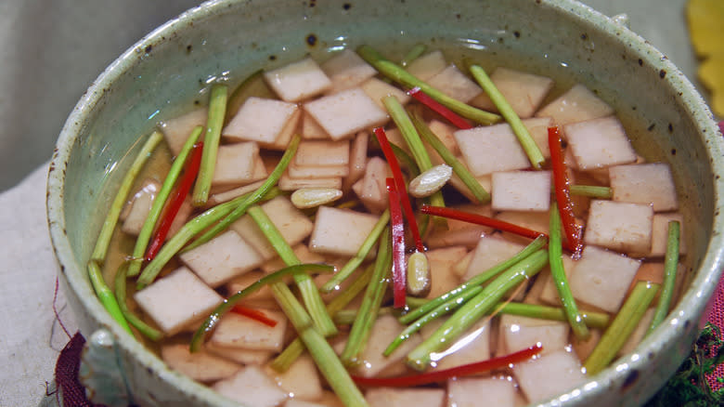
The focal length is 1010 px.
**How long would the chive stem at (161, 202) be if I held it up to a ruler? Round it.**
The object referred to as the chive stem at (161, 202) is roughly 5 cm long.

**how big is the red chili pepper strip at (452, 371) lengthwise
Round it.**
The true length of the red chili pepper strip at (452, 371), not its pixel size, is 5 cm.

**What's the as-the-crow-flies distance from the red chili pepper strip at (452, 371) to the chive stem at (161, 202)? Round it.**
The distance from the red chili pepper strip at (452, 371) to the chive stem at (161, 202) is 11 cm.

